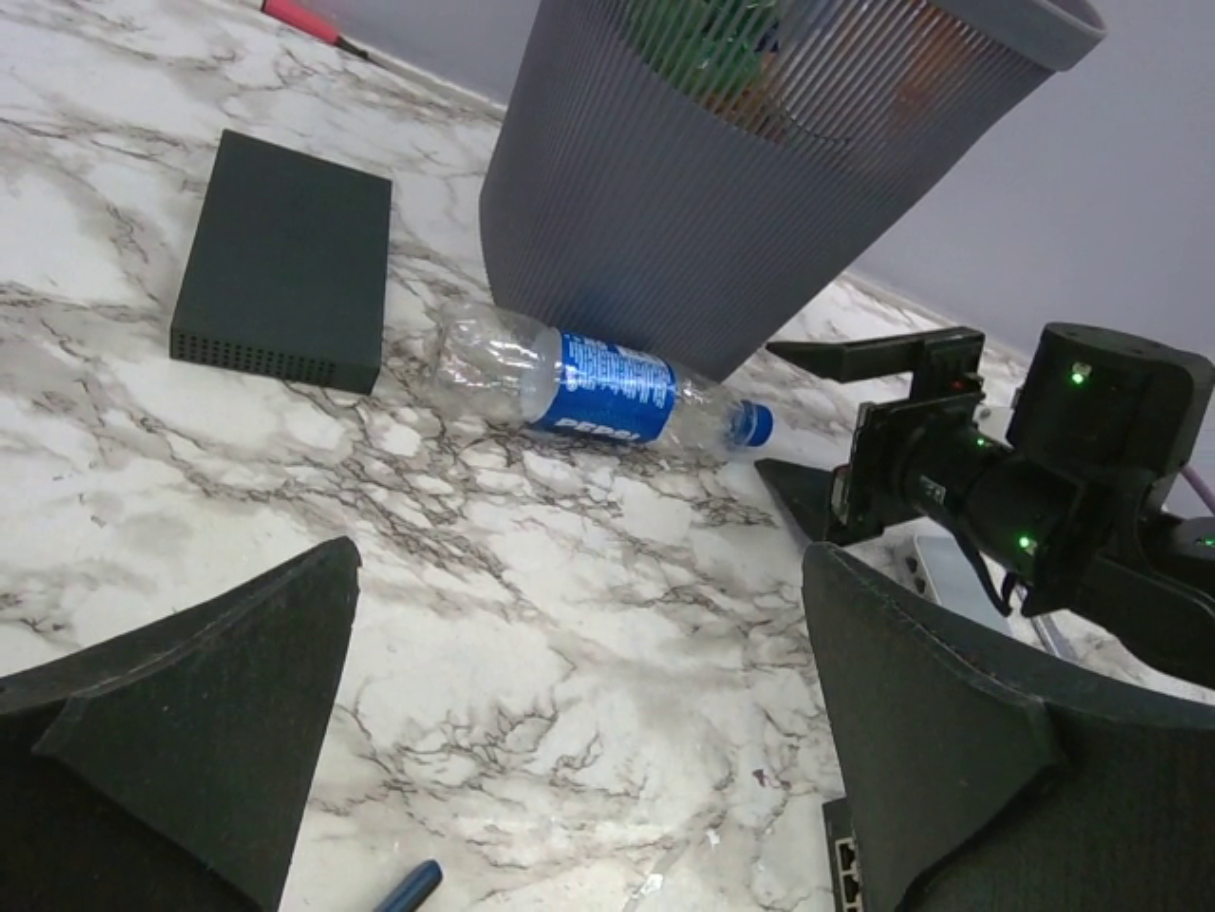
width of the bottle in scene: 5 cm
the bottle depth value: 42 cm
